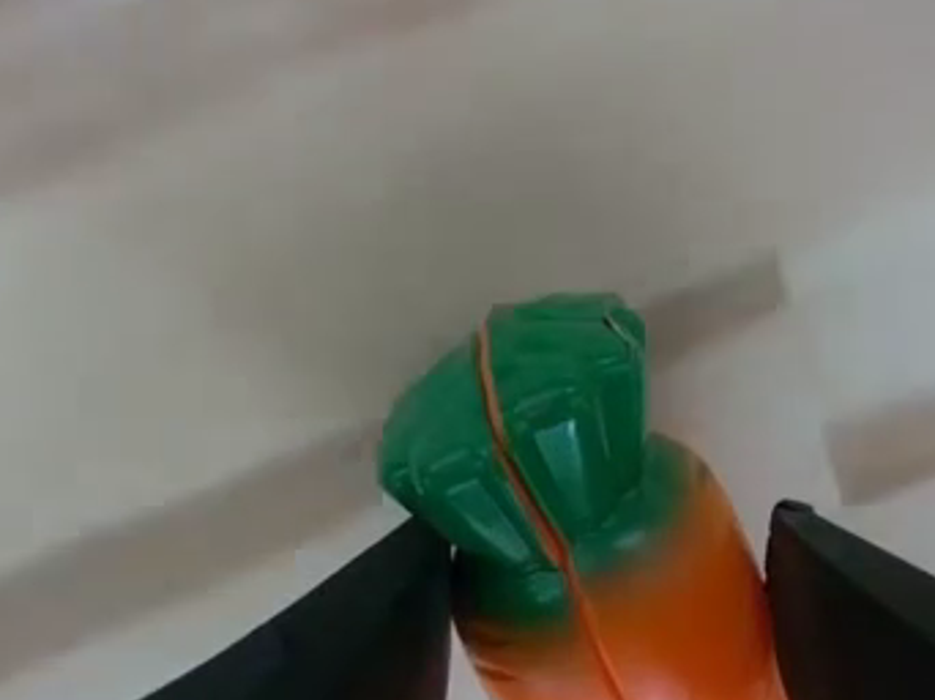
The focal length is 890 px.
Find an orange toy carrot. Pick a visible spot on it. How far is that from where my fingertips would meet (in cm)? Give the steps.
Where the fingertips would meet: pixel (604, 550), depth ≈ 11.0 cm
Orange toy carrot: pixel (608, 589), depth ≈ 9.4 cm
Ahead = object depth - fingertip depth = 9.4 - 11.0 = -1.6 cm
Right of the fingertips ≈ -0.1 cm
Down from the fingertips ≈ 0.1 cm
Total distance = sqrt(ahead^2 + right^2 + down^2) = sqrt((-1.6)^2 + (-0.1)^2 + 0.1^2) = 1.6 cm
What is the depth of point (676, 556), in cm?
9.6
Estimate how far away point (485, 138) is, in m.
0.110
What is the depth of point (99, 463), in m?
0.120
